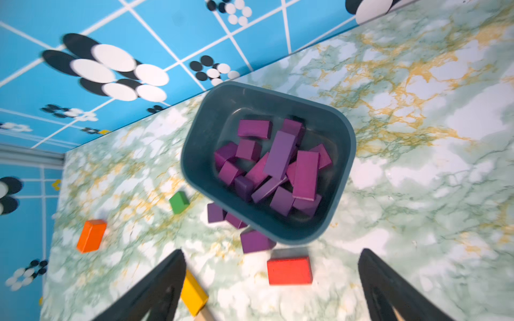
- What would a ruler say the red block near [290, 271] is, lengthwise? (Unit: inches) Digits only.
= 2.4
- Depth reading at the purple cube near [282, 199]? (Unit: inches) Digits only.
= 9.8
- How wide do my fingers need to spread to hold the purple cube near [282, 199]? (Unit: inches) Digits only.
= 1.1
